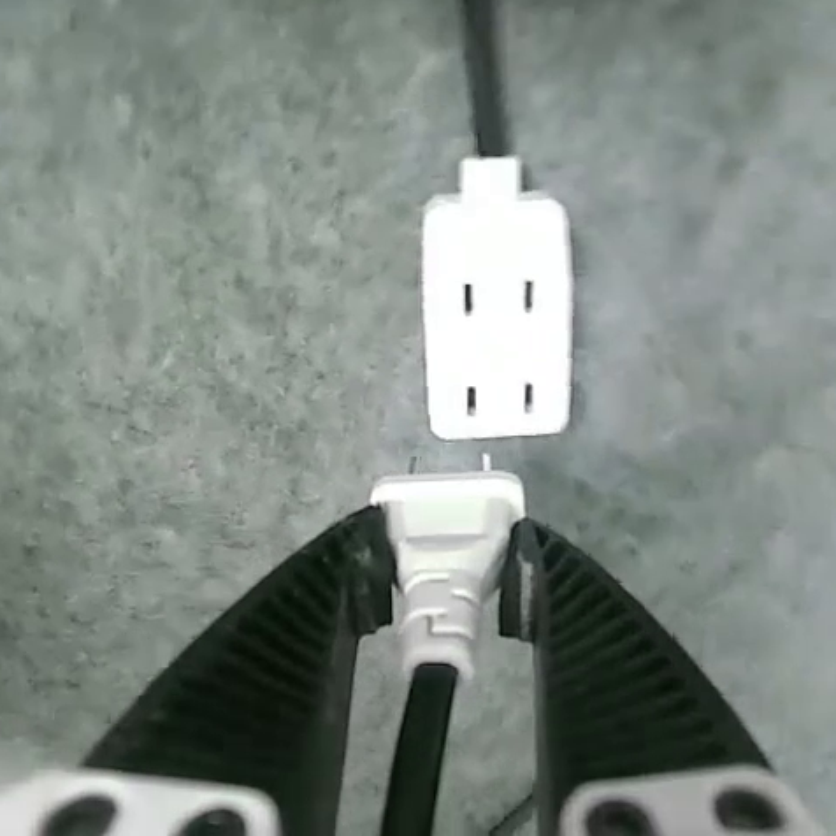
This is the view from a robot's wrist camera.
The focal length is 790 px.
[request] longest dimension the outlet
Measure in cm.
[reply] It's 5.3 centimeters long.
[request] Does the outlet have a width larger than 7 centimeters?
[reply] no
[request] distance camera the plug
Measure in cm.
[reply] It's roughly 13.1 centimeters from the lens.
